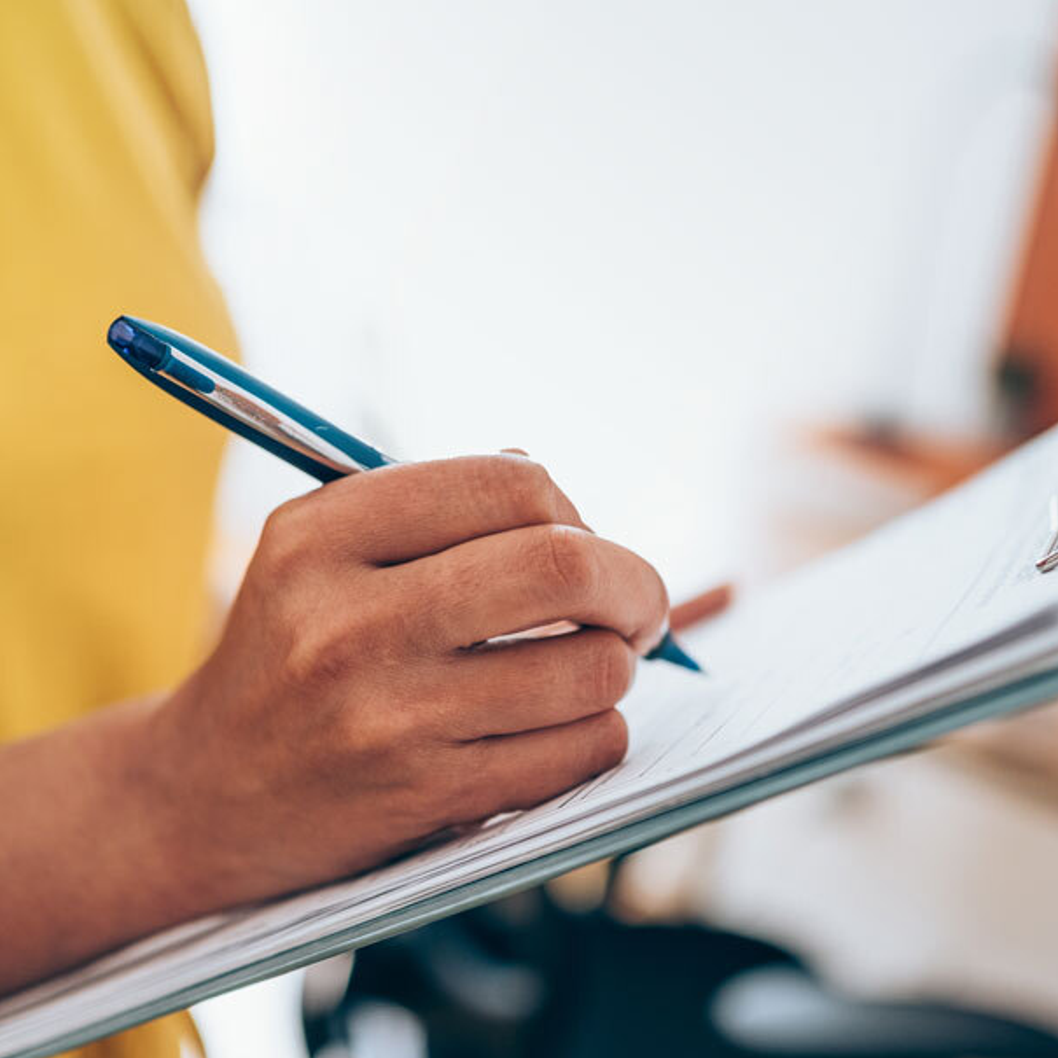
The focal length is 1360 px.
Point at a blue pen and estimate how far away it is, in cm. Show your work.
Pixel: (263, 415)
Endpoints: (111, 331), (698, 667)
Span in the image = sqrt((698 - 111)**2 + (667 - 331)**2) = 676 px
True span ~ 14.0 cm
Depth = focal length * true span / span in the image = 1360 * 14.0 / 676 = 28.2 cm
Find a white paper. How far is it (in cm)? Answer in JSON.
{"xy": [717, 719], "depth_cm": 27.8}
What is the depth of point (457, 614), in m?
0.27
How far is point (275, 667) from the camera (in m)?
0.28
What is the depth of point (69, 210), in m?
0.41
